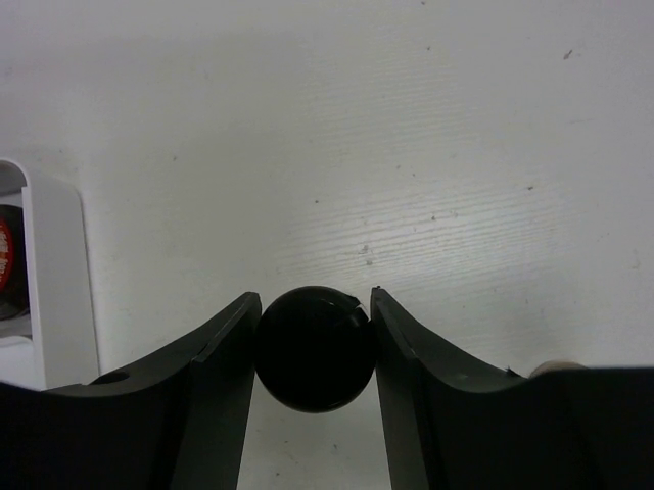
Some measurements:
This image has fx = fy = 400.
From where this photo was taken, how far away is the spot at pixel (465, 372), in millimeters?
74 millimeters
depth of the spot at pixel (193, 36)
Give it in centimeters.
26 centimeters
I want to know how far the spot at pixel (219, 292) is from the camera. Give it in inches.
9 inches
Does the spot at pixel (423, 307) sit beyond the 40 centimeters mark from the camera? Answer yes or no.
No
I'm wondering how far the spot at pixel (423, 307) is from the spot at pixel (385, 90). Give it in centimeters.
14 centimeters
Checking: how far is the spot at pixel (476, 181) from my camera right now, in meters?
0.24 meters
